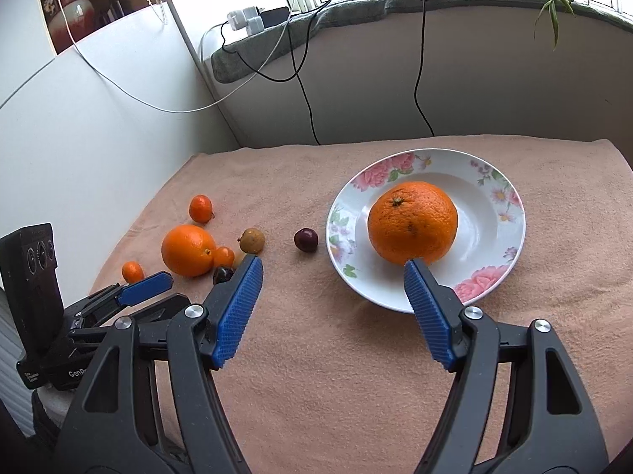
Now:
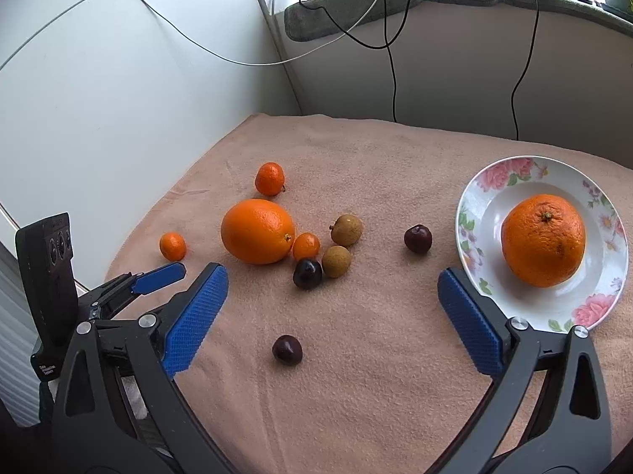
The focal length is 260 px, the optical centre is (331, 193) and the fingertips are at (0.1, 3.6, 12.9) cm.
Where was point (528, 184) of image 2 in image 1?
[410, 176]
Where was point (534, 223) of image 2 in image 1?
[385, 209]
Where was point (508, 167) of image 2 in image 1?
[388, 165]
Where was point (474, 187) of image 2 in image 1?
[350, 189]
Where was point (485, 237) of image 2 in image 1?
[360, 230]
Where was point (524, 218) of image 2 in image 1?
[378, 207]
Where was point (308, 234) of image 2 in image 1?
[223, 247]
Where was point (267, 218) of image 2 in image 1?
[189, 237]
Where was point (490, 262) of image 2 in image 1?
[363, 250]
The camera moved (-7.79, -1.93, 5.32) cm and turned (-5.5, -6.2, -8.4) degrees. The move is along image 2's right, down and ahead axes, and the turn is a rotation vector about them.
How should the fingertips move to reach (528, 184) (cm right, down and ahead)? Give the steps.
Match in image 1: (410, 176)
Lens distortion: too large to triangulate
Depth ≈ 20.1 cm
Right of the camera ≈ 19.5 cm
Down from the camera ≈ -0.9 cm
Offset = (right, down, depth) − fingertips = (19.5, -0.9, 20.1) − (0.1, 3.6, 12.9) = (19.4, -4.5, 7.2) cm
Between the fingers? no
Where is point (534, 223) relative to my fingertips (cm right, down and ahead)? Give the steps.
Match in image 1: (385, 209)
Lens distortion: too large to triangulate
Depth ≈ 13.5 cm
Right of the camera ≈ 13.8 cm
Down from the camera ≈ 2.0 cm
Offset = (right, down, depth) − fingertips = (13.8, 2.0, 13.5) − (0.1, 3.6, 12.9) = (13.7, -1.6, 0.6) cm
Between the fingers? no
